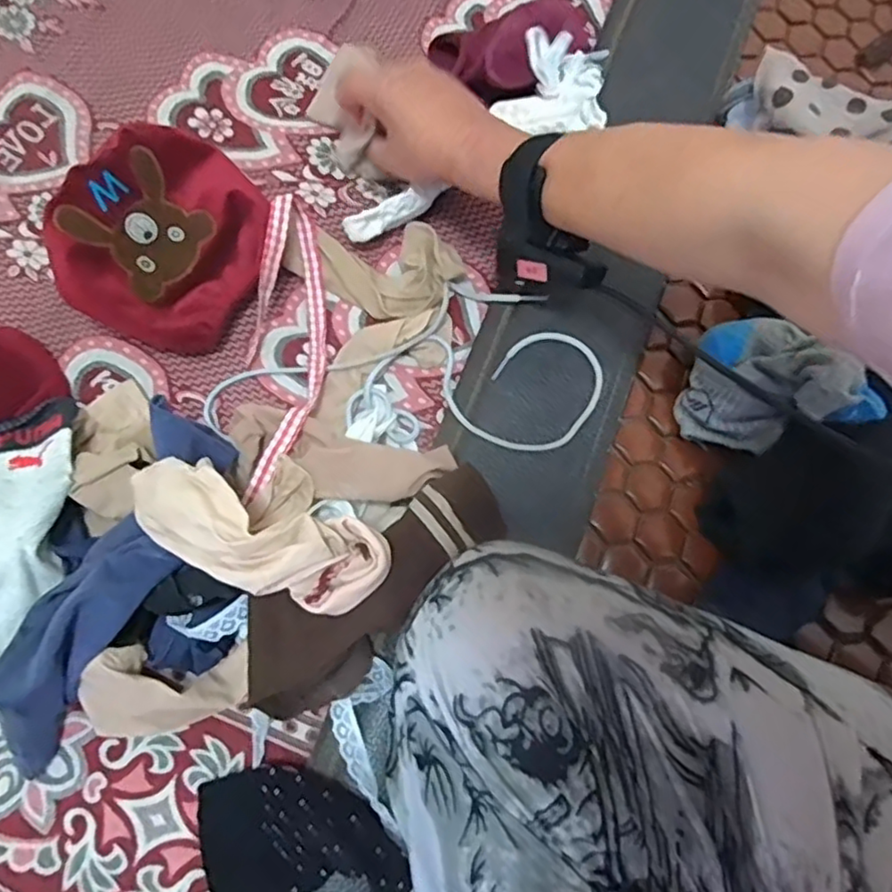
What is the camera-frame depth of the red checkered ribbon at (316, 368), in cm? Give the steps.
Edges: (273, 199), (269, 481)
Physical size parallel to the image plane ≈ 19.8 cm
Size in the image = √((273 − 269)² + (481 − 199)²) = 282 px
Focal length ≈ 640 px
Depth = focal length × physical size / size in the image = 640 × 19.8 / 282 = 44.9 cm
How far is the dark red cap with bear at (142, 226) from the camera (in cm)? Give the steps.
Edges: (63, 182), (254, 289)
Physical size parallel to the image plane ≈ 15.7 cm
Size in the image = √((254 − 63)² + (289 − 182)²) = 219 px
Depth = focal length × physical size / size in the image = 640 × 15.7 / 219 = 45.9 cm
